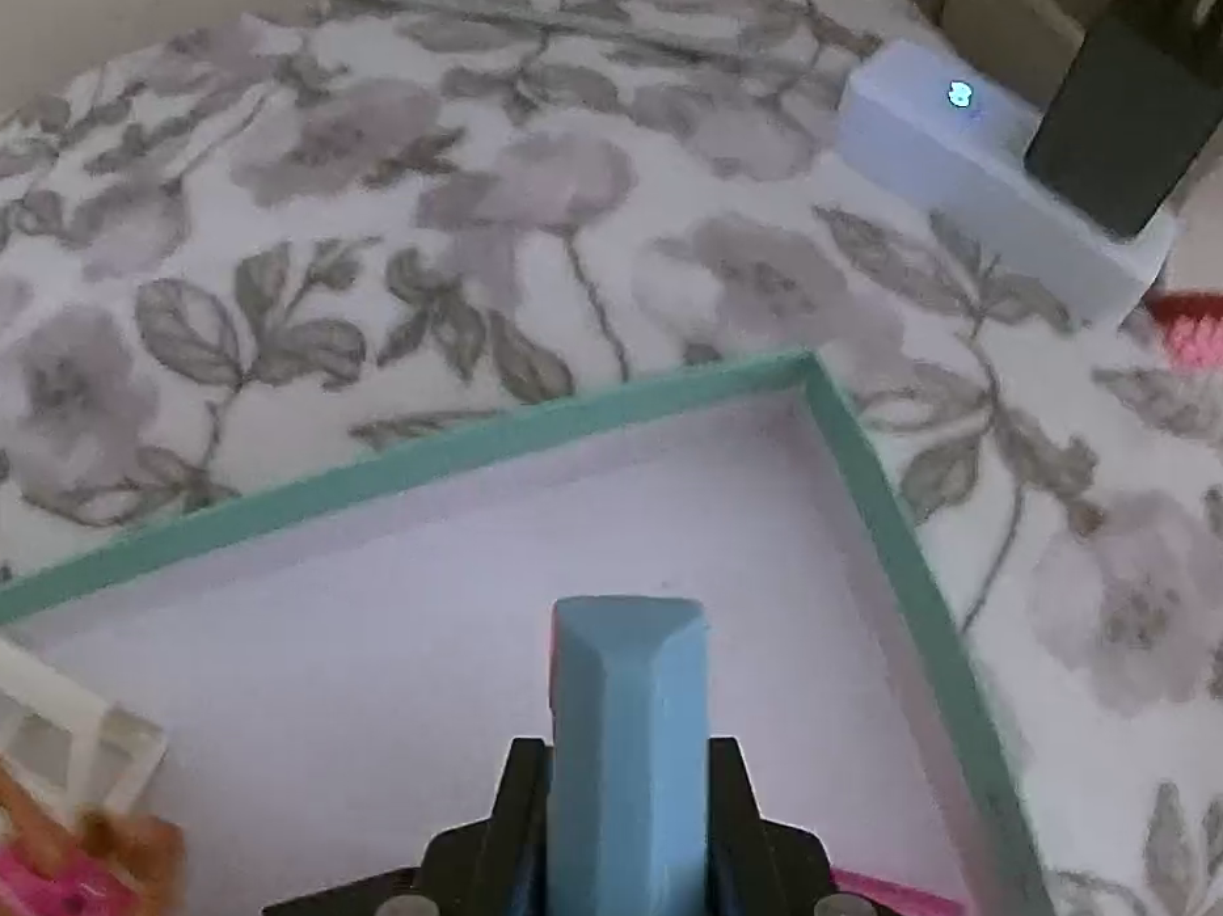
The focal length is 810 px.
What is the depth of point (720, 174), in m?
0.23
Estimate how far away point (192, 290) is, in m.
0.21
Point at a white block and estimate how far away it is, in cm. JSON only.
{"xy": [937, 133], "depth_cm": 20.9}
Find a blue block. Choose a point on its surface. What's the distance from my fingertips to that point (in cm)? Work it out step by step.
Where the fingertips would meet: at (620, 774), depth ≈ 12.9 cm
Blue block: at (632, 659), depth ≈ 9.6 cm
Ahead = object depth − fingertip depth = 9.6 − 12.9 = -3.3 cm
Right of the fingertips ≈ 0.1 cm
Down from the fingertips ≈ -2.4 cm
Total distance = √(ahead² + right² + down²) = √((-3.3)² + 0.1² + (-2.4)²) = 4.1 cm
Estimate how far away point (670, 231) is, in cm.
22.3
